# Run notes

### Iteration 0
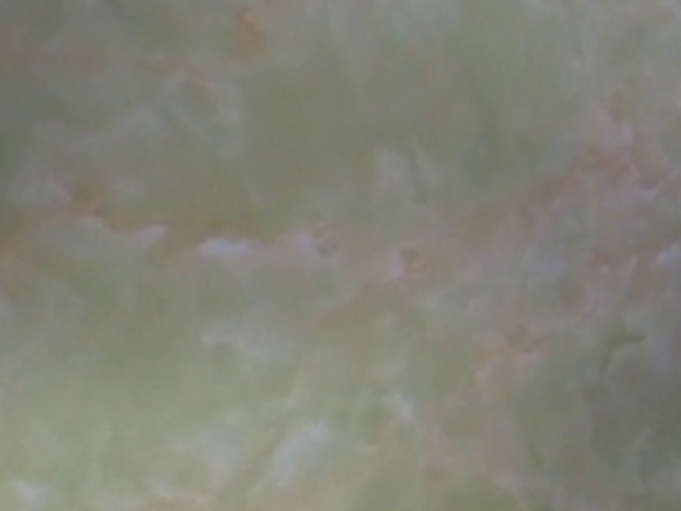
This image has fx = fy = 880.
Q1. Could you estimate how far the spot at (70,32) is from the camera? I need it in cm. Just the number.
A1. 20.6


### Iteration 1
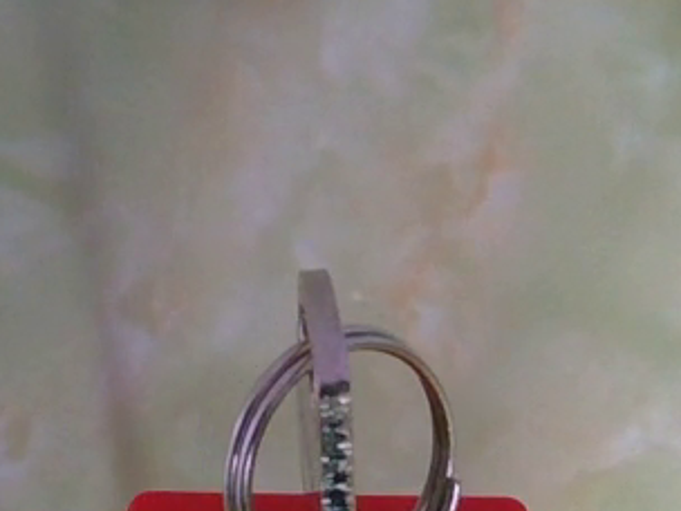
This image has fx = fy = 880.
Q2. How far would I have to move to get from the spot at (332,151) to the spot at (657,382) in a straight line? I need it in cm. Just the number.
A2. 5.7

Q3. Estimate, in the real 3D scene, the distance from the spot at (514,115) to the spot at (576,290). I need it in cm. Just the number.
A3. 2.6

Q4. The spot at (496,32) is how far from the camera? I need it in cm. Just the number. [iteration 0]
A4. 28.7

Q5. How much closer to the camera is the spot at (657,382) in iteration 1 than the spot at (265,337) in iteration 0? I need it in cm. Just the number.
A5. 10.1


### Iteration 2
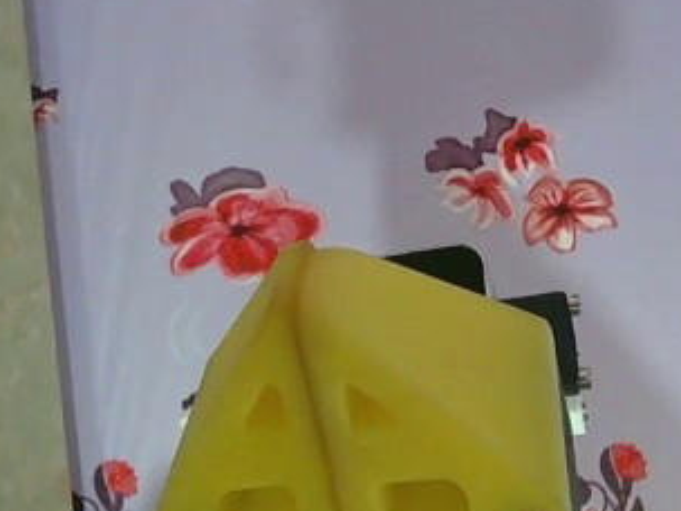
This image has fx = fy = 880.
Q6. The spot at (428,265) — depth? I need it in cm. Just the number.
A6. 20.7

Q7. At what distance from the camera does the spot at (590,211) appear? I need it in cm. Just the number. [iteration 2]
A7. 66.0

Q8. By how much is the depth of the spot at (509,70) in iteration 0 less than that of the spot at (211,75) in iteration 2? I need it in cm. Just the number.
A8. 39.4

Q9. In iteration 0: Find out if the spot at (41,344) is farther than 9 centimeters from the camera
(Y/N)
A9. Y

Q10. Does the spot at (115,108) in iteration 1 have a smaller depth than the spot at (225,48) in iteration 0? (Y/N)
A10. Y

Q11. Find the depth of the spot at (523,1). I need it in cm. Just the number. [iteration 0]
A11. 29.6

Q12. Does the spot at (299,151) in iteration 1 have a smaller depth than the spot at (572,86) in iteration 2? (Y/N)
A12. Y

